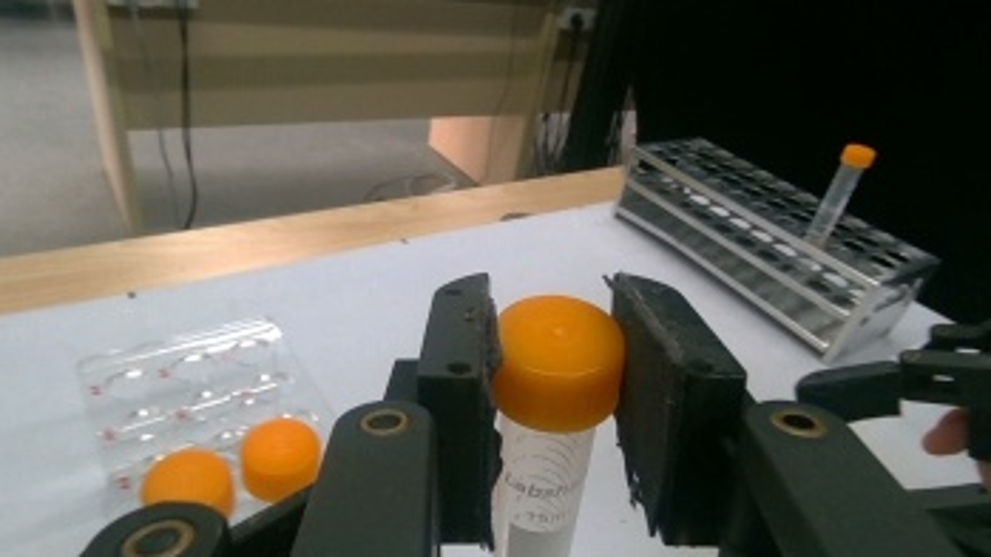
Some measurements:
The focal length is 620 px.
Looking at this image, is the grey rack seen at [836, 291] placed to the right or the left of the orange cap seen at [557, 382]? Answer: right
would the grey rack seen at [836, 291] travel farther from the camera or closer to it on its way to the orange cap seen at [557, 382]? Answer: closer
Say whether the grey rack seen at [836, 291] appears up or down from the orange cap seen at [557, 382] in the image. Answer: up
